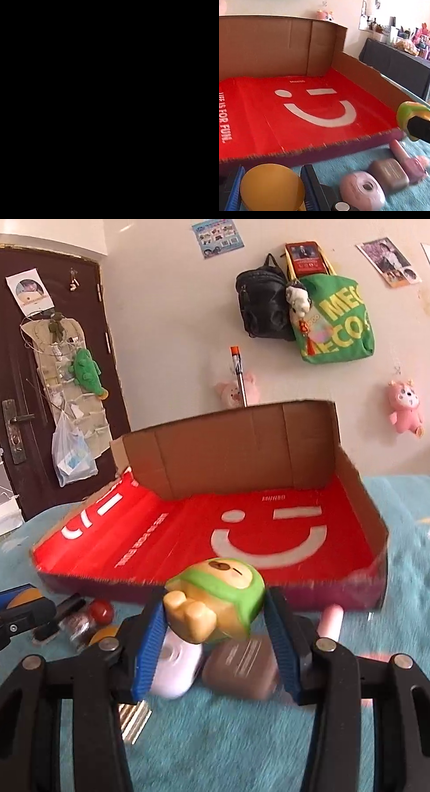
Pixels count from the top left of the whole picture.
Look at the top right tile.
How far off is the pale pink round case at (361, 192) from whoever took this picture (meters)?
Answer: 0.171
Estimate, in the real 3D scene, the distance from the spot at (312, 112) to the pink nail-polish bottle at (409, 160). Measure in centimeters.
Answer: 17.1
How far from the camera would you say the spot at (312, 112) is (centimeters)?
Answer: 31.5
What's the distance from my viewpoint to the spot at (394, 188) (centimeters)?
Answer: 20.1
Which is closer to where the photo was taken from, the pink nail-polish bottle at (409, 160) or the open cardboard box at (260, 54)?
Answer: pink nail-polish bottle
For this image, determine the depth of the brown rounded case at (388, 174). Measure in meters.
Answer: 0.212
